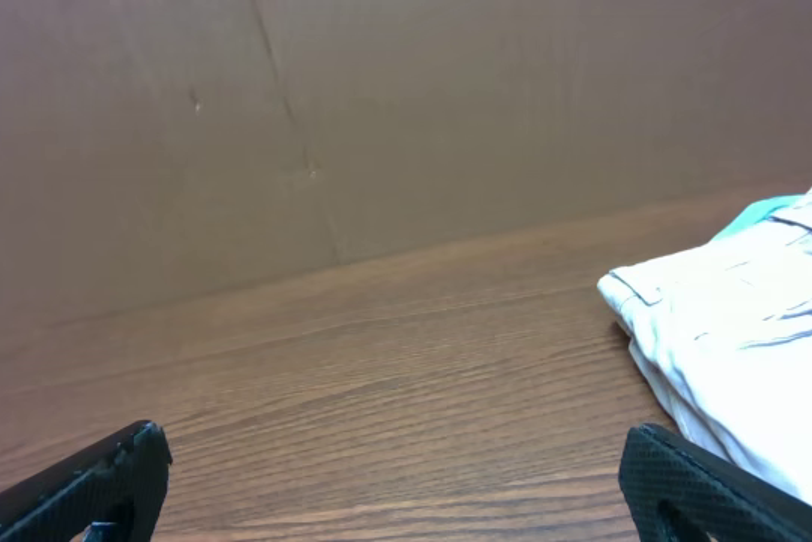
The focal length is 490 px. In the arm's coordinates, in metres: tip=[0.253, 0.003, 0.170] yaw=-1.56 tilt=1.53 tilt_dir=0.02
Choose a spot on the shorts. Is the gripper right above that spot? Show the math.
Shorts: at (775, 339)
Where the gripper would land: below the image
Gap right in the image ≈ 0.198 m
Gap up in the image ≈ 0.171 m
Image right, in the arm's axes = (cos(yaw), sin(yaw)) = (cos(-1.56), sin(-1.56)) = (0.011, -1.000)
Image up, in the arm's axes = (-sin(yaw), cos(yaw)) = (1.000, 0.011)
Move = gap right * image right + gap up * image up = 0.198 * (0.011, -1.000) + 0.171 * (1.000, 0.011) = (0.173, -0.196) m
Goal = tip + move = (0.253, 0.003) + (0.173, -0.196) = (0.426, -0.193) m
Distance to move = sqrt(0.173^2 + (-0.196)^2) = 0.261 m
Lined up (within 0.02 m)? 0.261 >= 0.02, so no
